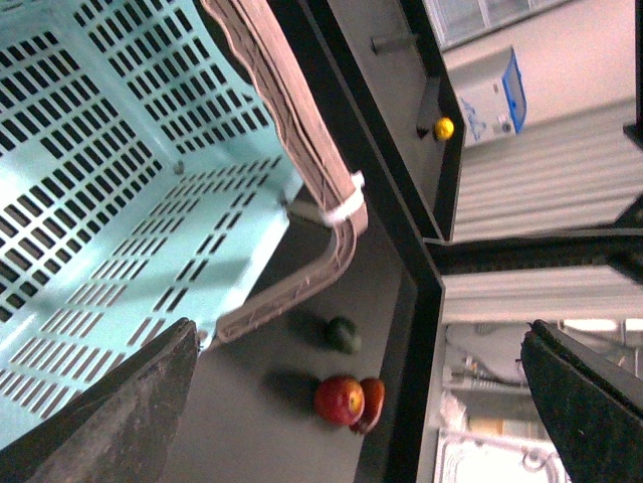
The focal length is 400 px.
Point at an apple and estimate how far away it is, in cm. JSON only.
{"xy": [340, 392], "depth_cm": 64.0}
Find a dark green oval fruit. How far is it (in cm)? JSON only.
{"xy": [343, 336], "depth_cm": 70.2}
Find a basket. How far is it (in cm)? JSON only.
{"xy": [151, 176], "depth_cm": 47.2}
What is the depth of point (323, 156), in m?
0.218
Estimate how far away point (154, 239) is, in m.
0.403
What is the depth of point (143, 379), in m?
0.077
